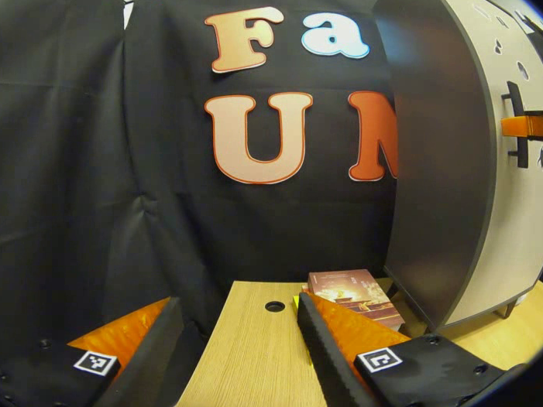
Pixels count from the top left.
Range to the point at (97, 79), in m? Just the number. 0.520
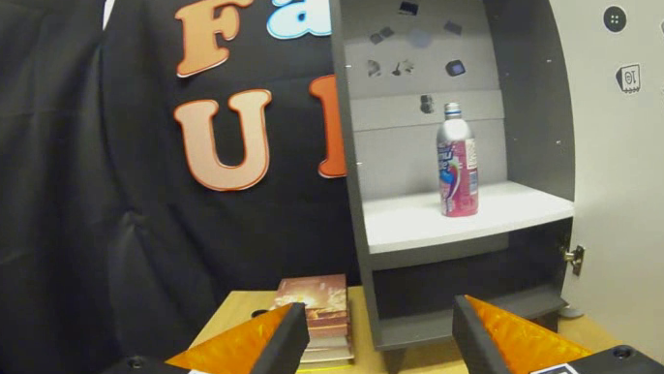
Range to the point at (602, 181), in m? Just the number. 0.315
